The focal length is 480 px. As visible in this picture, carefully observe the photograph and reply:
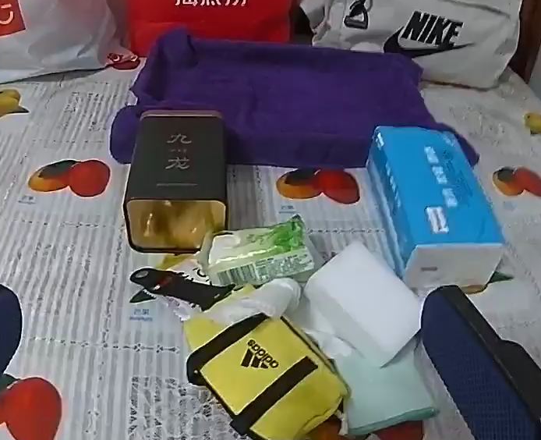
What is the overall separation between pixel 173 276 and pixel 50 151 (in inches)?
8.57

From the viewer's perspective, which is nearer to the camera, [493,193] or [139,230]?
[139,230]

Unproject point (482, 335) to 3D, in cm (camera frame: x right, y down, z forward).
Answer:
(4.4, 2.5, 9.0)

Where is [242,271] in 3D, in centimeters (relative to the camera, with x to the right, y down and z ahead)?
(-1.9, 3.7, 33.9)

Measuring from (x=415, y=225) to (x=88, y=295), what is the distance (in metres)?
0.261

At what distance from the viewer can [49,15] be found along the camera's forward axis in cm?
47.8

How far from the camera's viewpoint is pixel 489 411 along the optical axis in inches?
3.25

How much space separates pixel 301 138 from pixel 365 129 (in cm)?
11.4

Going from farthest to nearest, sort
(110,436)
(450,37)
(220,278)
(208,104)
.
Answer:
(450,37) → (208,104) → (220,278) → (110,436)

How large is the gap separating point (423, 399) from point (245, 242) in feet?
0.572

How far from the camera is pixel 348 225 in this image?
1.449 ft

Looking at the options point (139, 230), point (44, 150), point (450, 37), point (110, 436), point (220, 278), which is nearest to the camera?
point (110, 436)

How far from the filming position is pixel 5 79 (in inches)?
21.17

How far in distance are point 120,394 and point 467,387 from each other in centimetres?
26.6

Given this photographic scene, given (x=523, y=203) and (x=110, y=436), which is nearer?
(x=110, y=436)

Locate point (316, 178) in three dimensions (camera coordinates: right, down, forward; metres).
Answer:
(0.046, -0.041, 0.482)

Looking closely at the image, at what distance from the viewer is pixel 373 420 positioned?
0.974ft

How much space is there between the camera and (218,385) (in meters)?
0.289

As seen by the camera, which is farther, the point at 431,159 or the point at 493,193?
the point at 493,193

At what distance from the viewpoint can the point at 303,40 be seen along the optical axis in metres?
0.696

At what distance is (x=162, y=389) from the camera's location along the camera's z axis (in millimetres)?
308

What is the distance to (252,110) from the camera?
0.545 m

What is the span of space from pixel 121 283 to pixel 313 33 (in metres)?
0.496
